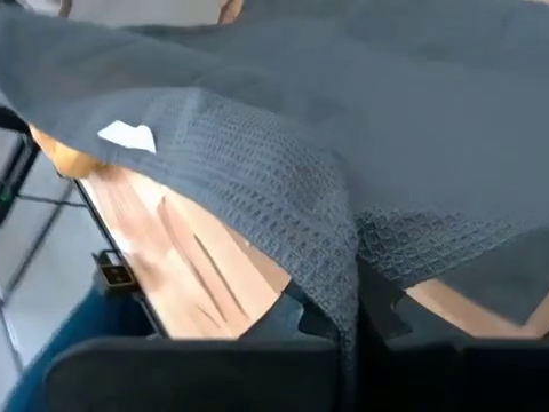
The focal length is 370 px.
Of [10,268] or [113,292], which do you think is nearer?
[113,292]

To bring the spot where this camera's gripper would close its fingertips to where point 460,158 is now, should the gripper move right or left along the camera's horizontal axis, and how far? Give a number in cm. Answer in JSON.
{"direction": "right", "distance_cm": 15.6}

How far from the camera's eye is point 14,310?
2430 millimetres

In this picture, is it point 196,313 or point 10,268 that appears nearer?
point 196,313

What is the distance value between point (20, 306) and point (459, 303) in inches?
108.79

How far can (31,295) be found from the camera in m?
2.326

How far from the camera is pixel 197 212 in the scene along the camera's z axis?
545 mm

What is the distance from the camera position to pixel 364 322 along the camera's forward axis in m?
0.069

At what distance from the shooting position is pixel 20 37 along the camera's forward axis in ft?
0.859

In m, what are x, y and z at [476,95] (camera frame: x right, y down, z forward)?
(0.194, -0.106, 0.339)

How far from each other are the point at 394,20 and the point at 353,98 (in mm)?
101

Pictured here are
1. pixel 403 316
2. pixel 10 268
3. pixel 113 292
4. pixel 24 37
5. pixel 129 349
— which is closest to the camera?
pixel 129 349

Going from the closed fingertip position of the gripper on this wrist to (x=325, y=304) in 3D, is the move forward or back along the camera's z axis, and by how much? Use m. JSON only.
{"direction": "back", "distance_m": 0.039}

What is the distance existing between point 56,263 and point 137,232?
190.0cm

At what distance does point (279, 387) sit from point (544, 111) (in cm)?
37.9

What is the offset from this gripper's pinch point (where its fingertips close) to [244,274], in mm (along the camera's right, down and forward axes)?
(-56, 71, 380)

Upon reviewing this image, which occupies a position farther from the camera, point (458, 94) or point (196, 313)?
point (196, 313)

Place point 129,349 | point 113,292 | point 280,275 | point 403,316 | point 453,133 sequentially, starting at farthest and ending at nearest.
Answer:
point 113,292
point 280,275
point 453,133
point 403,316
point 129,349

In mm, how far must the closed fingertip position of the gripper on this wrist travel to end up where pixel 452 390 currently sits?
69

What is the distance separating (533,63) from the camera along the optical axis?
319mm

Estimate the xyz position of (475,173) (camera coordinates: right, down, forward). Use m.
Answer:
(0.184, -0.030, 0.325)

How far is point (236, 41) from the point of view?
1.546ft

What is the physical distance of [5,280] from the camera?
8.278 feet

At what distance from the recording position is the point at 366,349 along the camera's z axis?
6.9 cm

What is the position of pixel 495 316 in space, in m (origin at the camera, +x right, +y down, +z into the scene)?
(0.202, 0.101, 0.322)

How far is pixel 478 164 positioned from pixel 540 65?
10.4 centimetres

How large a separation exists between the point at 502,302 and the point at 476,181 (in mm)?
112
